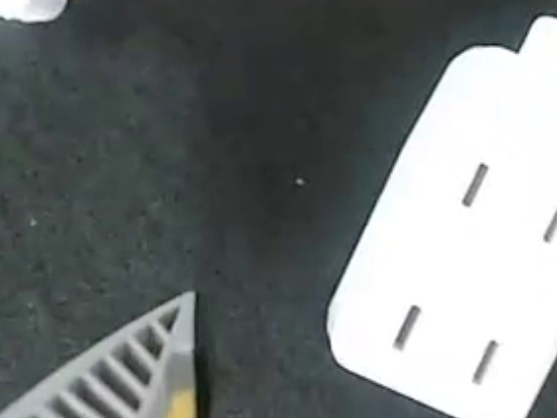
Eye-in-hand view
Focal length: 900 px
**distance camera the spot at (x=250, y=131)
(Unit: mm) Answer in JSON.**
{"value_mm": 142}

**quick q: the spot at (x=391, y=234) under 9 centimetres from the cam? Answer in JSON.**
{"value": false}

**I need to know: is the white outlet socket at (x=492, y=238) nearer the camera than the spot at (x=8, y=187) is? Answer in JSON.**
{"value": true}

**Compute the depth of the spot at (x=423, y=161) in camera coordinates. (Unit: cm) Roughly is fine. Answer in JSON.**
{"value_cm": 12}

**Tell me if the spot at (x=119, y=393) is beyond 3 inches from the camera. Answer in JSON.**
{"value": true}

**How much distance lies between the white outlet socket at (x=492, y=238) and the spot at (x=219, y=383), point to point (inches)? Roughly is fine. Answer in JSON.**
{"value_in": 2}

